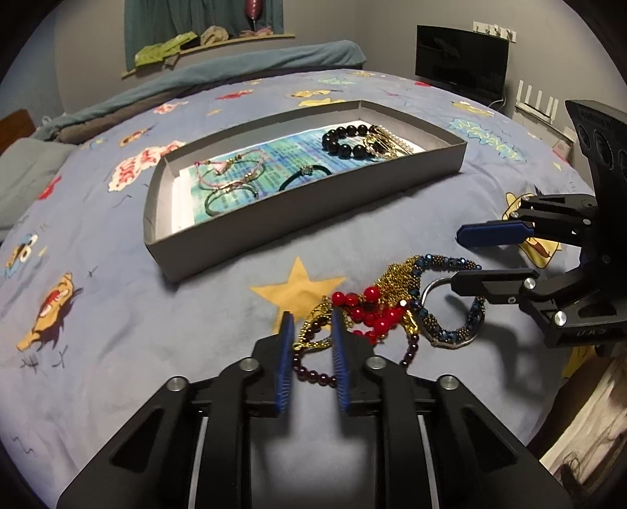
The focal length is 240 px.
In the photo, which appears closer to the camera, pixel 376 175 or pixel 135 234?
pixel 376 175

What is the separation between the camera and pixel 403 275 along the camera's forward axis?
139mm

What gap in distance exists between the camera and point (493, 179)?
0.651 feet

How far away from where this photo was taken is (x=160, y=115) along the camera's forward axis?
0.574 metres

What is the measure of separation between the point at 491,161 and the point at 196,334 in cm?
37.0

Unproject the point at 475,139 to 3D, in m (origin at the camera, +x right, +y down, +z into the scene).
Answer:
(0.269, -0.200, 0.299)

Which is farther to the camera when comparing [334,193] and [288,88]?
[288,88]

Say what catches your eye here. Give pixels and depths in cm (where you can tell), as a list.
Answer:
- bed (118,313): 12.2 cm
- gold chain (314,339)
- grey tray (165,251): 12.3 cm

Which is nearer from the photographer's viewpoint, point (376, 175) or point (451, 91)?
point (376, 175)

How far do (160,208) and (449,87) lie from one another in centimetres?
178.2

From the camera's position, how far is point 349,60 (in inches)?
37.78

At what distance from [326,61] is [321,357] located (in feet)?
4.411

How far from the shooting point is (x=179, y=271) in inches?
5.40

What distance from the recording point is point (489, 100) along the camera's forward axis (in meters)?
0.900

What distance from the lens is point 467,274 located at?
113 mm

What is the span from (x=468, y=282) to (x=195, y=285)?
0.531 ft

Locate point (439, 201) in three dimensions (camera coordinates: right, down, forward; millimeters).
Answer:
(106, -48, 180)

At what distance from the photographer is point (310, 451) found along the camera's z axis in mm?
87
